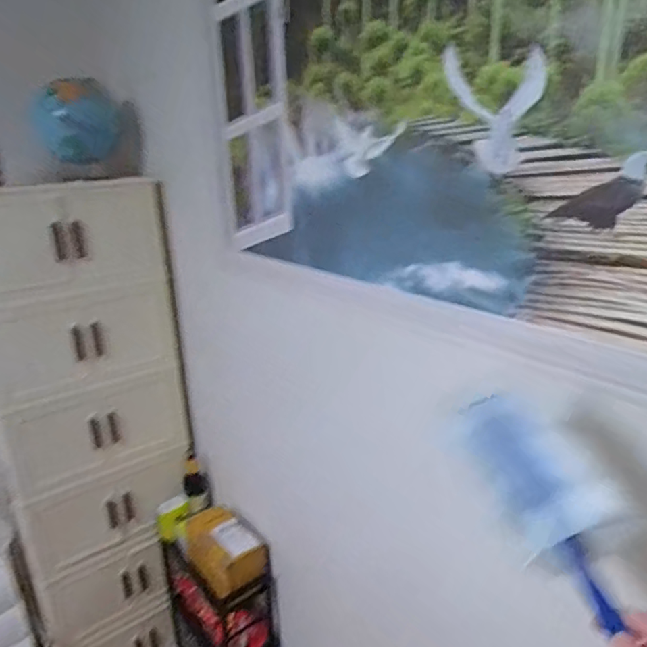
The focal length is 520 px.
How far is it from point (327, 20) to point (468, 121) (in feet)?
0.954

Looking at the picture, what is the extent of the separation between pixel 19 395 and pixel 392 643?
1.069 metres

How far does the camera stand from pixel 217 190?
1.128 m

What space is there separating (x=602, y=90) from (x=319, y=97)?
0.427 metres

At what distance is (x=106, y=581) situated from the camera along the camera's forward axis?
1401mm

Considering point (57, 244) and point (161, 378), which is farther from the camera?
point (161, 378)

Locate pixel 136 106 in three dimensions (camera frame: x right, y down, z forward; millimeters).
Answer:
(-507, -587, 1413)

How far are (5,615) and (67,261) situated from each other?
901mm

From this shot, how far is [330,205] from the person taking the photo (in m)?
0.852

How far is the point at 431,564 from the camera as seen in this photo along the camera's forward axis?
4.323 feet

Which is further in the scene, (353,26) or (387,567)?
(387,567)

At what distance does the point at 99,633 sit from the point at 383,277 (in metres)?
1.297

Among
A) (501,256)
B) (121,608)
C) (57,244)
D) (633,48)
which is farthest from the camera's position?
(121,608)

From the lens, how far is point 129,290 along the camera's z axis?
1.269 meters

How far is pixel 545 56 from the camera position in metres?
0.515

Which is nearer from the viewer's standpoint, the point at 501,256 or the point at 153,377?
the point at 501,256

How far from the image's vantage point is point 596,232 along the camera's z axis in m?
0.516

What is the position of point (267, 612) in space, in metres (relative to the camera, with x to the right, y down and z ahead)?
(-0.141, 0.724, 1.308)

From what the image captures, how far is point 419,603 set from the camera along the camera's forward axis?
1.289 meters

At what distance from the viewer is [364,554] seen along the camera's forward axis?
1.388m

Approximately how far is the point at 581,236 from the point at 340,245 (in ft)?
1.388

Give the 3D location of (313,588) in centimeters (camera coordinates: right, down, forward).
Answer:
(-2.8, 69.8, 137.5)

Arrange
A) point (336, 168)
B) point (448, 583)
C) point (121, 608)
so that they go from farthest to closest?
1. point (121, 608)
2. point (448, 583)
3. point (336, 168)
